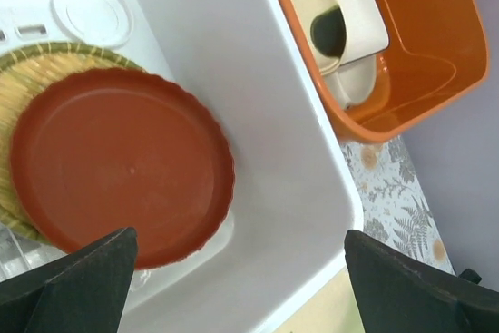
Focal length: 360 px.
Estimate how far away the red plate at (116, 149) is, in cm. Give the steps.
Physical span: about 16.9 cm
Edges: (12, 140), (232, 191)
Span in the image = sqrt((232 - 12)^2 + (191 - 140)^2) = 226 px
Depth = focal length * physical span / span in the image = 360 * 16.9 / 226 = 26.9 cm
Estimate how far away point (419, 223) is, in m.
0.63
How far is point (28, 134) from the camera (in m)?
0.26
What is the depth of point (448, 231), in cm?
69.4
